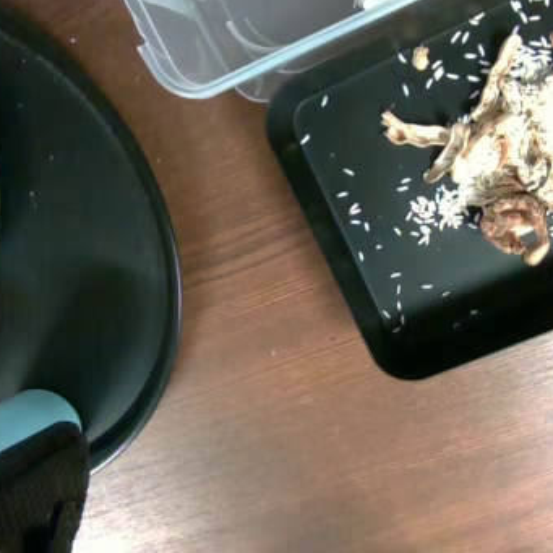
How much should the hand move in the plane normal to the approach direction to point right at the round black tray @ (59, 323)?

Move 19.2 cm left and 11.9 cm down.

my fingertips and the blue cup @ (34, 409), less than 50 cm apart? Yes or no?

Yes

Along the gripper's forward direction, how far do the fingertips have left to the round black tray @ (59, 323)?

Close to 23.9 cm.

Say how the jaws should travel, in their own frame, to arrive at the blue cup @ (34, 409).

Move the gripper 20.3 cm left, 16.6 cm down and 20.5 cm forward.

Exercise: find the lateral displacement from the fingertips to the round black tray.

I'd say 19.2 cm left.

